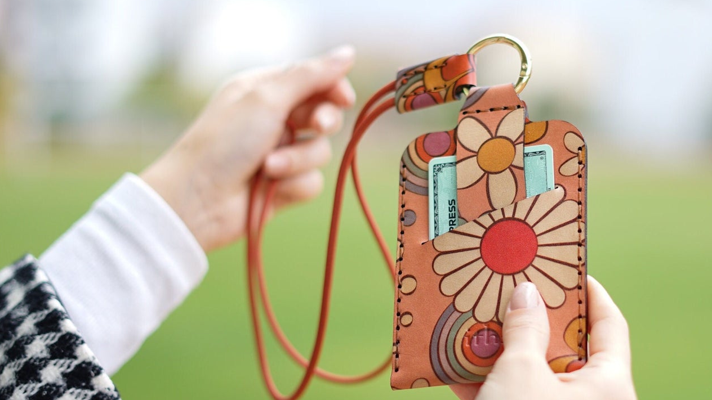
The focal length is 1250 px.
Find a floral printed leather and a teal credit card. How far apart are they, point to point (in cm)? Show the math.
Floral printed leather: pixel (489, 245), depth ≈ 49.1 cm
Teal credit card: pixel (448, 185), depth ≈ 51.6 cm
Gap in the image plane ≈ 2.9 cm
Depth gap = 51.6 − 49.1 = 2.5 cm
Total distance = √(gap in the image plane² + depth gap²) = √(2.9² + 2.5²) = 3.8 cm
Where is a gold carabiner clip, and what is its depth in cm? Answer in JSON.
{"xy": [514, 45], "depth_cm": 53.2}
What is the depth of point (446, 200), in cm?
51.5
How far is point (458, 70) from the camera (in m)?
0.527
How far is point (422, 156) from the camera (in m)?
0.523
